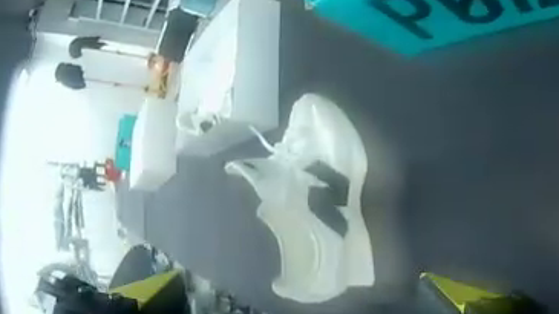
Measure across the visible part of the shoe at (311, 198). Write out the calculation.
Physical size ≈ 22.4 cm
Opposite edges: (285, 132), (347, 289)
Apparent size = √((347 - 285)² + (289 - 132)²) = 169 px
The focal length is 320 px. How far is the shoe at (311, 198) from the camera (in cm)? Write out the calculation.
Distance from the camera = focal length × physical size / apparent size = 320 × 22.4 / 169 = 42.4 cm
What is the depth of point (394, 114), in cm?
39.4
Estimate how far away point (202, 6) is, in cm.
331.3
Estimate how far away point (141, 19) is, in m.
4.14
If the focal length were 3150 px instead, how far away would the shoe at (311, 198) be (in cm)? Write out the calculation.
Distance from the camera = focal length × physical size / apparent size = 3150 × 22.4 / 169 = 417.5 cm
